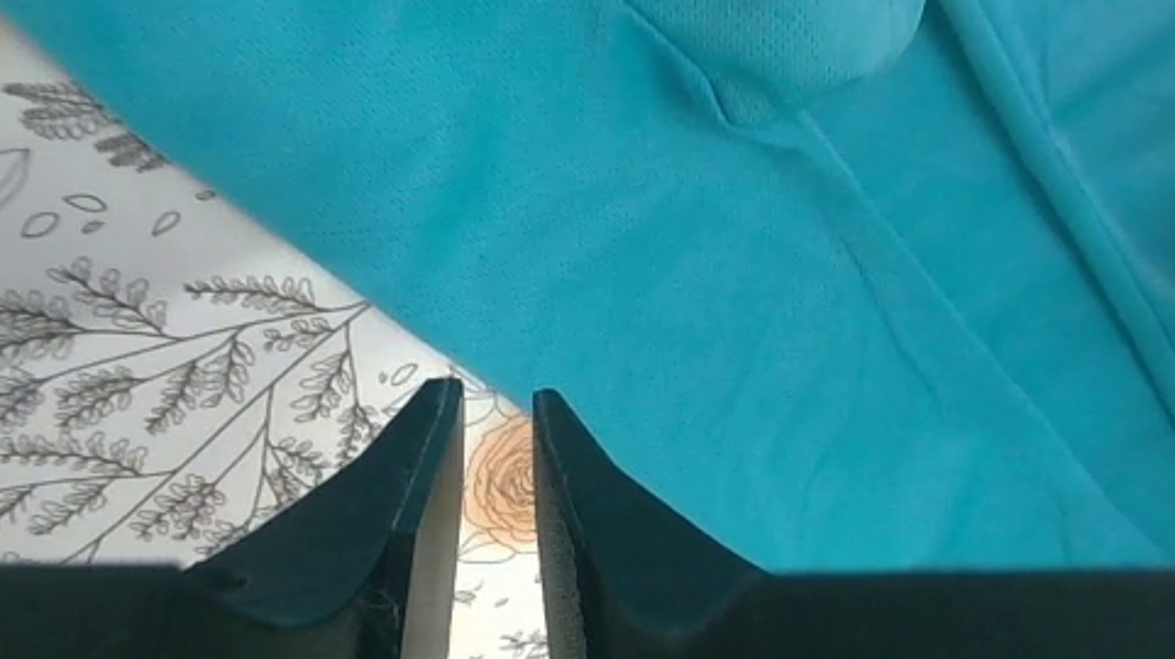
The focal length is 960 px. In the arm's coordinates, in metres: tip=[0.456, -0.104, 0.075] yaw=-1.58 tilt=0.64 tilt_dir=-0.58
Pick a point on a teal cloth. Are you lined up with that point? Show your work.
Teal cloth: at (787, 79)
Spot straight below the gripper: (394, 291)
Error right in the picture ~ 0.070 m
Error up in the picture ~ 0.044 m
Picture right, in the arm's axes = (cos(yaw), sin(yaw)) = (cos(-1.58), sin(-1.58)) = (-0.009, -1.000)
Picture up, in the arm's axes = (-sin(yaw), cos(yaw)) = (1.000, -0.009)
Move = error right * picture right + error up * picture up = 0.070 * (-0.009, -1.000) + 0.044 * (1.000, -0.009) = (0.043, -0.070) m
Goal = tip + move = (0.456, -0.104) + (0.043, -0.070) = (0.499, -0.174) m
Distance to move = sqrt(0.043**2 + (-0.070)**2) = 0.082 m
Lined up (within 0.02 m)? 0.082 >= 0.02, so no
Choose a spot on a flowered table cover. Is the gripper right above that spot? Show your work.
Flowered table cover: at (20, 347)
Spot straight below the gripper: (394, 291)
Error right in the picture ~ -0.071 m
Error up in the picture ~ -0.003 m
Picture right, in the arm's axes = (cos(yaw), sin(yaw)) = (cos(-1.58), sin(-1.58)) = (-0.009, -1.000)
Picture up, in the arm's axes = (-sin(yaw), cos(yaw)) = (1.000, -0.009)
Move = error right * picture right + error up * picture up = -0.071 * (-0.009, -1.000) + (-0.003) * (1.000, -0.009) = (-0.002, 0.071) m
Goal = tip + move = (0.456, -0.104) + (-0.002, 0.071) = (0.454, -0.033) m
Distance to move = sqrt((-0.002)**2 + 0.071**2) = 0.071 m
Lined up (within 0.02 m)? 0.071 >= 0.02, so no
